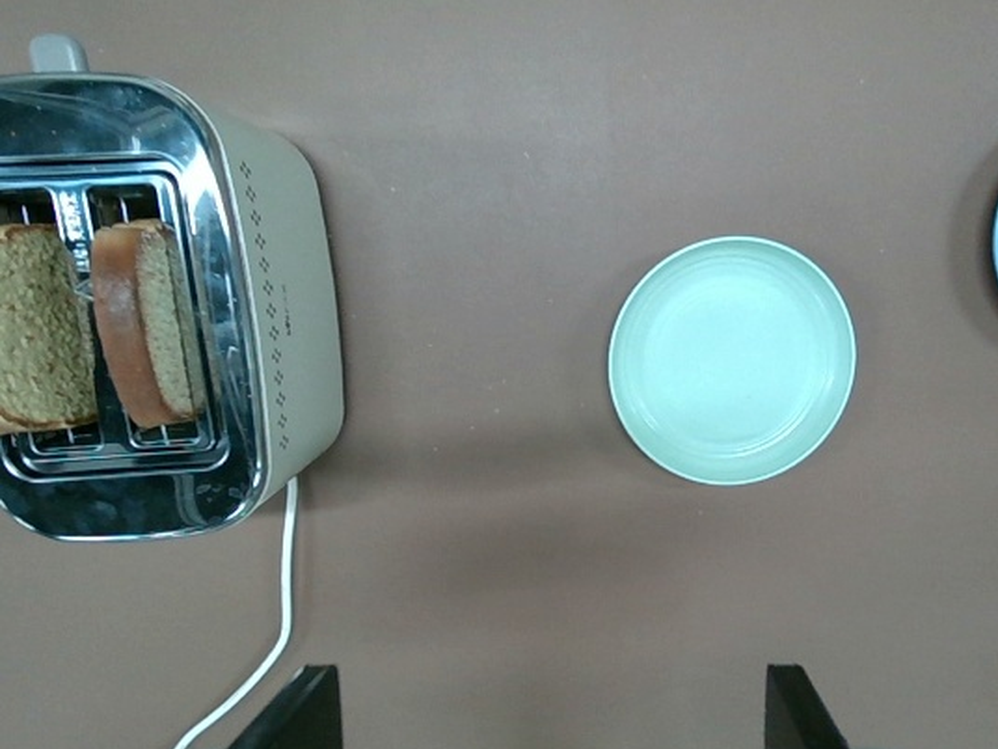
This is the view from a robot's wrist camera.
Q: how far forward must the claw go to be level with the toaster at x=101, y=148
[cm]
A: 21cm more.
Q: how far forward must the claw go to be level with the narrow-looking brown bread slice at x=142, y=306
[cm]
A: 19cm more.
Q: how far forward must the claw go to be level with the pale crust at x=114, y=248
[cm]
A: 19cm more.
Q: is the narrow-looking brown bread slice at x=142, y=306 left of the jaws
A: yes
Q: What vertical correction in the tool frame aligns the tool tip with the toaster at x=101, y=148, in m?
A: It's 0.18m up.
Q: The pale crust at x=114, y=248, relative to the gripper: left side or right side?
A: Left.
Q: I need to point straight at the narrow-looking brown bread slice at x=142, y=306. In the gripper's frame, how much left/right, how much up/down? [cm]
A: Shift 21cm left and 9cm up.
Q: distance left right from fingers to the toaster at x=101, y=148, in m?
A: 0.24m left or so.
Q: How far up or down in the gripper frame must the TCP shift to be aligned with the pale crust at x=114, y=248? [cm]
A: It's 12cm up.
